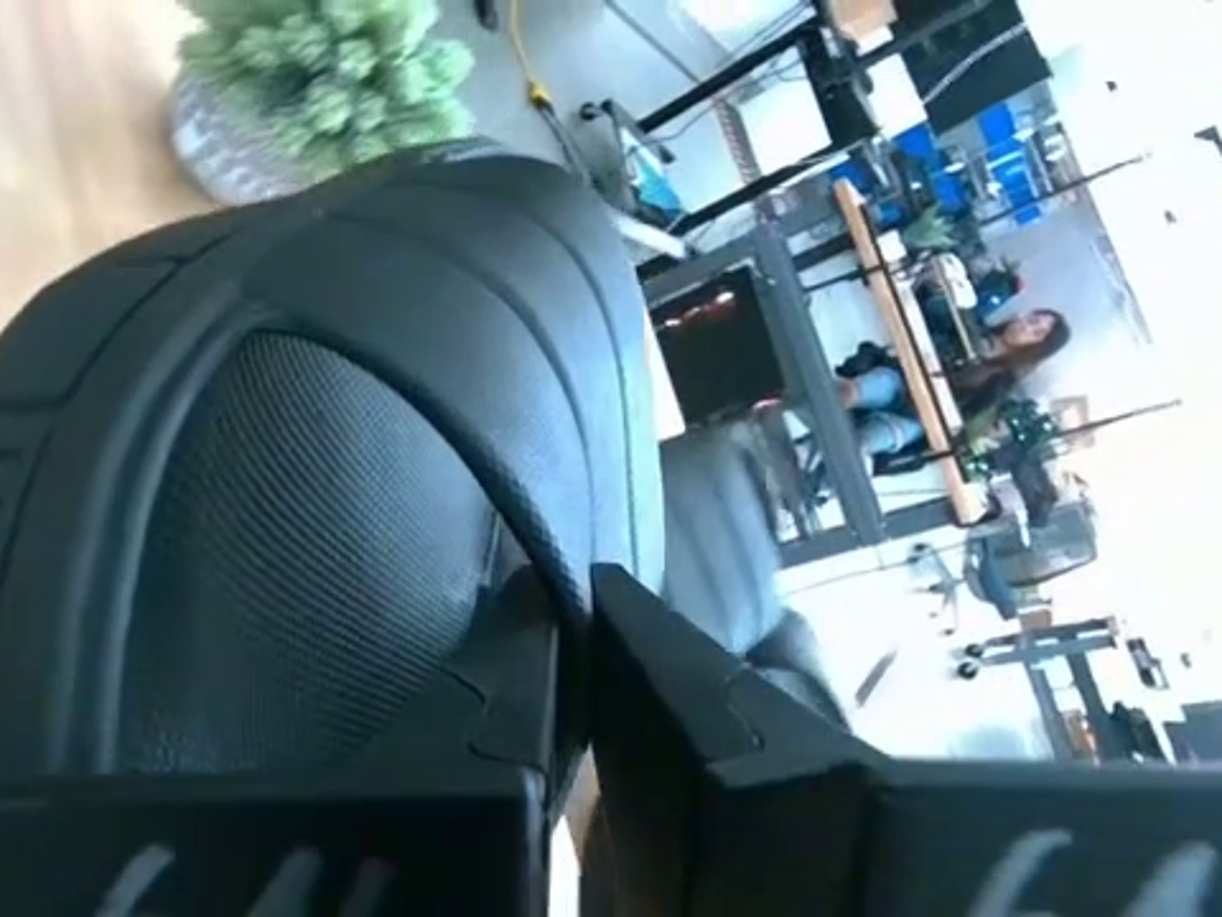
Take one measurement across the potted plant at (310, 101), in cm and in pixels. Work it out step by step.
Actual size ≈ 14.1 cm
Endpoints: (174, 101), (459, 101)
Size in pixels = 459 - 174 = 285 px
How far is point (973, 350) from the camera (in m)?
3.031
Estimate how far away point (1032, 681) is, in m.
3.561
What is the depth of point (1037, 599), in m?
3.543
